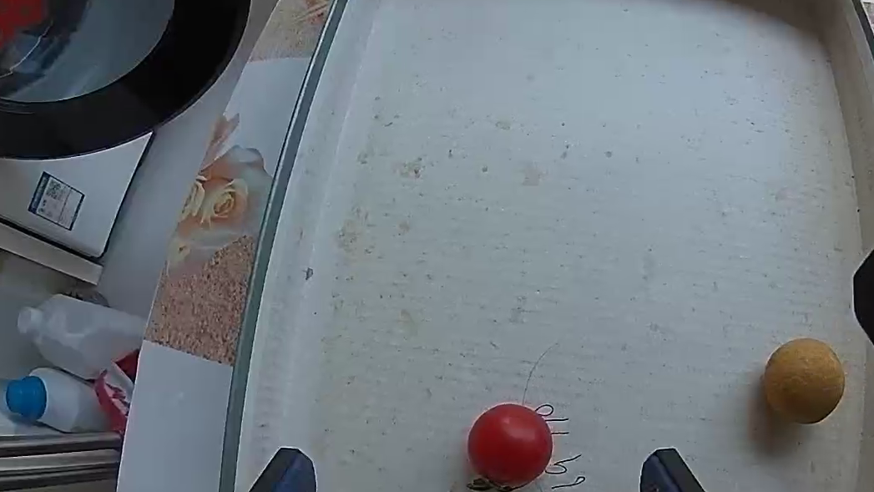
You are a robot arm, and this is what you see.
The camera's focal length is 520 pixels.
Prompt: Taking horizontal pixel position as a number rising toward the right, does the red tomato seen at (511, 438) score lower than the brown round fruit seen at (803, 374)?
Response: Yes

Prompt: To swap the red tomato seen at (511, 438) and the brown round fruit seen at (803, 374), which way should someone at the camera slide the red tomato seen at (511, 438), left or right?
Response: Right

